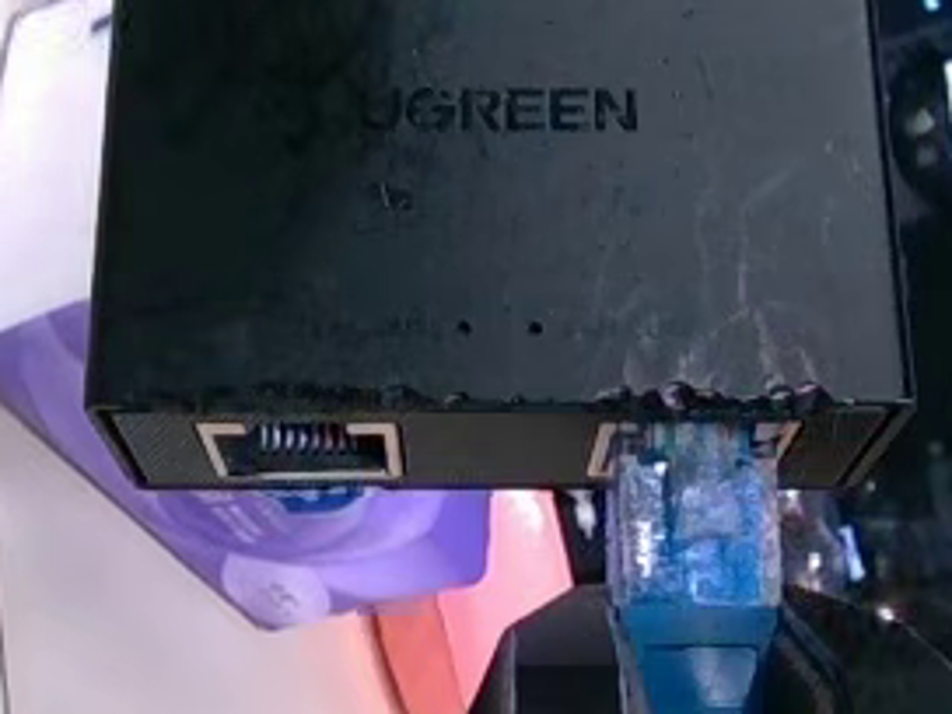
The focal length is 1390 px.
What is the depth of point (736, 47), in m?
0.10
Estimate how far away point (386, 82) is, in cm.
9.9
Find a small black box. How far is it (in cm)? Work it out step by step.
Pixel: (495, 169)
Edges: (106, 171), (883, 171)
Size in pixels = 883 - 106 = 777 px
Real size: about 5.6 cm
Depth = focal length * real size / size in pixels = 1390 * 5.6 / 777 = 10.0 cm
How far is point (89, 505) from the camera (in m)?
0.32
